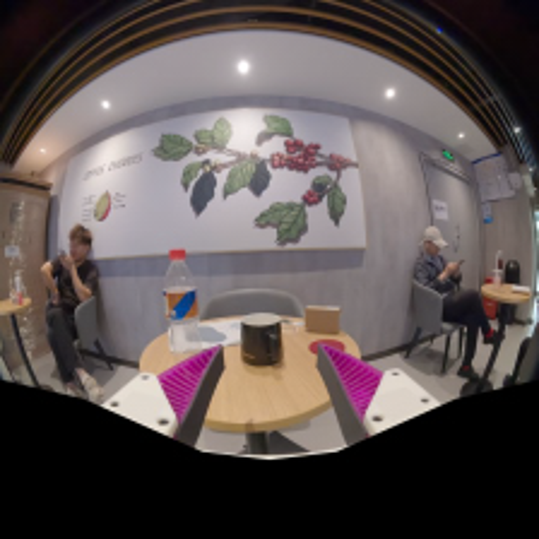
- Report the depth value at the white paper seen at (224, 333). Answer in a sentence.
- The camera is 613 millimeters from the white paper seen at (224, 333).
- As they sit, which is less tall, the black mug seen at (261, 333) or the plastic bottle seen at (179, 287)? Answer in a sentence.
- The black mug is less tall.
